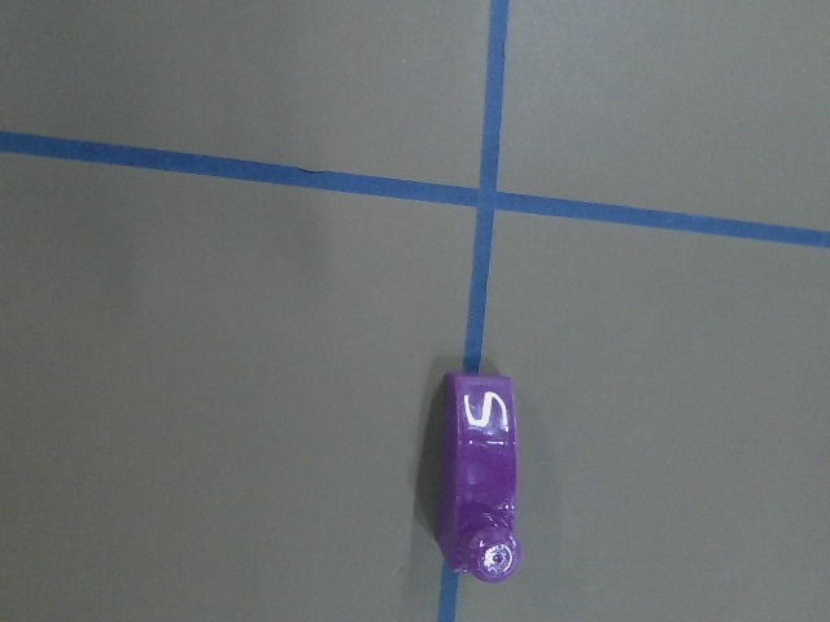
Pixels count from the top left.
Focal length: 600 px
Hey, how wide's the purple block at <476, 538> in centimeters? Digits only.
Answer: 3.7
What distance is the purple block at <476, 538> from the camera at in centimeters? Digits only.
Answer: 28.0
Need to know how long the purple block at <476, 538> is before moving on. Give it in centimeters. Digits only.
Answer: 9.7
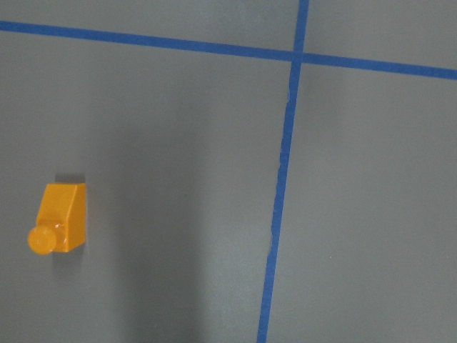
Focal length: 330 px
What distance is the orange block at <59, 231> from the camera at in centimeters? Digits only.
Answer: 30.9
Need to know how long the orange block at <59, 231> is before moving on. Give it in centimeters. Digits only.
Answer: 6.7
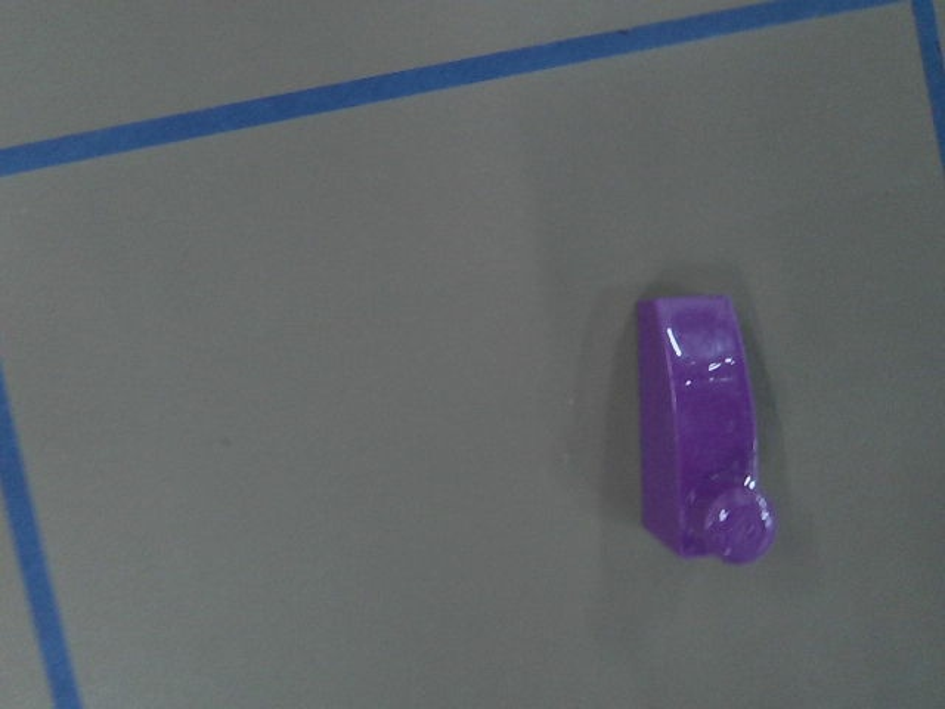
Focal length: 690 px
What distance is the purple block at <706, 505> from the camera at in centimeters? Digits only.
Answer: 25.9
